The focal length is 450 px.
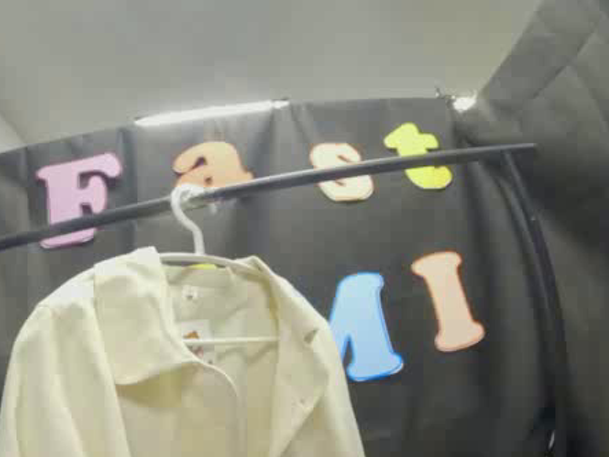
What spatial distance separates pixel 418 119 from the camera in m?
1.443

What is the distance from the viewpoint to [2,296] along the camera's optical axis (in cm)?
102.0

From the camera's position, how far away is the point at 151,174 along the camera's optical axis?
4.380 ft

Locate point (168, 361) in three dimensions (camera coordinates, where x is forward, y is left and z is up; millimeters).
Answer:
(351, 113, -131)

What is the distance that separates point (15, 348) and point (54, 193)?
1.145 metres

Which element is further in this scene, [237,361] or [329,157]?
[329,157]

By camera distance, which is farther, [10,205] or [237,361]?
[10,205]

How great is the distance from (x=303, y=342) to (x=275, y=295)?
7.1 centimetres

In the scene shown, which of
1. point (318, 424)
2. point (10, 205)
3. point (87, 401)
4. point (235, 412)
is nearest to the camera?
point (87, 401)

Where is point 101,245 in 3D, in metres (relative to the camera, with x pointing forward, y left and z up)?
(1.184, 0.590, -0.051)

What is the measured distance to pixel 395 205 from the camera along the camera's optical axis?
1.259 meters

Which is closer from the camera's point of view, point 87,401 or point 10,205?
point 87,401

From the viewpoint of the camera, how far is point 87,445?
29.0 centimetres

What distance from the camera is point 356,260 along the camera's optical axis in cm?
118.6

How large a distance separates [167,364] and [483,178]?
1.152m

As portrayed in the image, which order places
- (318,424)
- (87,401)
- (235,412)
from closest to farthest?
(87,401)
(235,412)
(318,424)

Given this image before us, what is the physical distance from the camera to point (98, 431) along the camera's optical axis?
0.975ft

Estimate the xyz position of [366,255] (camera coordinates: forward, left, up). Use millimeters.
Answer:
(1193, -170, -76)

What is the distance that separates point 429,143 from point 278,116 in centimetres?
51.9

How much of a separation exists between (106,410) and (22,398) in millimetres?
74

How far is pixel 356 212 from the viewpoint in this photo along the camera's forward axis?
4.102 feet

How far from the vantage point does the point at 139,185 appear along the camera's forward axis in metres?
1.308

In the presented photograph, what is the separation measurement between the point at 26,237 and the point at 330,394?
1.454ft
